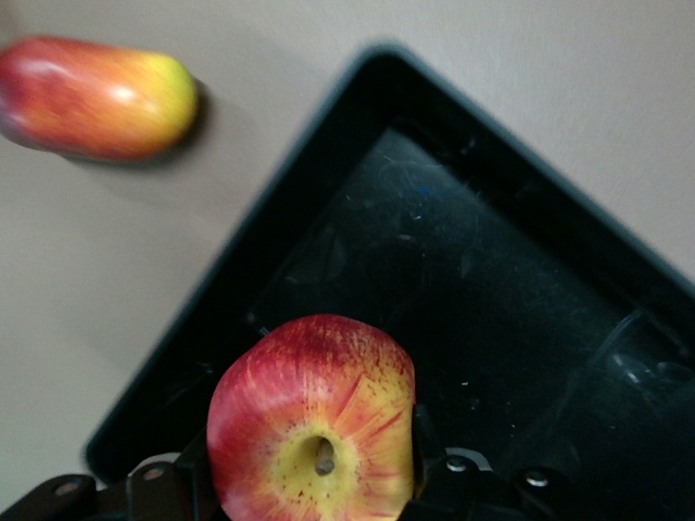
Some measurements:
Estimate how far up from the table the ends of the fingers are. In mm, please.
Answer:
114 millimeters
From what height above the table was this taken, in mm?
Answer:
256 millimeters
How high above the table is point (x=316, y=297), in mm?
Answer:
0 millimeters
